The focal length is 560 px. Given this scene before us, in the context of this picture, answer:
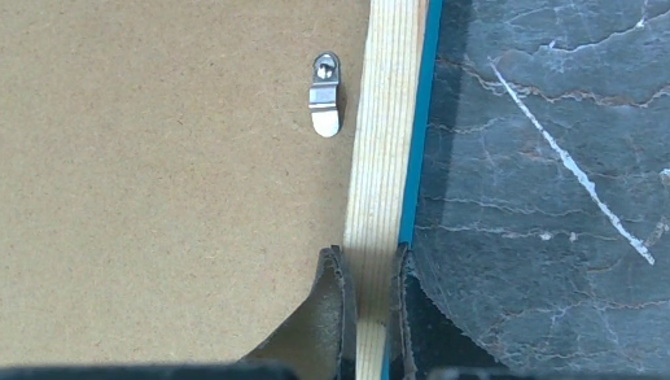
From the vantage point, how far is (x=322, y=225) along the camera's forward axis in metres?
0.162

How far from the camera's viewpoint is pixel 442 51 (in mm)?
154

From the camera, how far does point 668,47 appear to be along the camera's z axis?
136 mm

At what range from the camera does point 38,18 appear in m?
0.184

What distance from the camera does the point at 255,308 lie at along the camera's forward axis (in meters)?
0.169

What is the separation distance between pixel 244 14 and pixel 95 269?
0.092m

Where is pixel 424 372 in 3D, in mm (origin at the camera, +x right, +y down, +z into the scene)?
(12, 23, 71)

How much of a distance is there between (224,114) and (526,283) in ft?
0.325

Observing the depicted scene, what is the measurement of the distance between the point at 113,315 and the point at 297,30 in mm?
106

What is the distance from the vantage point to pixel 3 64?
0.621 ft

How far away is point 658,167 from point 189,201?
0.132 metres

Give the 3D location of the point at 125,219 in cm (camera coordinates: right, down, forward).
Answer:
(-6.4, 0.9, 17.9)

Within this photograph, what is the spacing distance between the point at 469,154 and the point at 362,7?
0.165 ft

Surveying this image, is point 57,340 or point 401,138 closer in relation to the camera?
point 401,138

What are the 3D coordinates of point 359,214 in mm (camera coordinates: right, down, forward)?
(7, 6, 143)

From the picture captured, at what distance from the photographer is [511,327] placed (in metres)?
0.152

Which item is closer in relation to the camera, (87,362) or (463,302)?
(463,302)

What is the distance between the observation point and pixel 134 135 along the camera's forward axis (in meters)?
0.177

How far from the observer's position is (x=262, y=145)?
0.542ft

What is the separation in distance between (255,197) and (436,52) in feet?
0.218
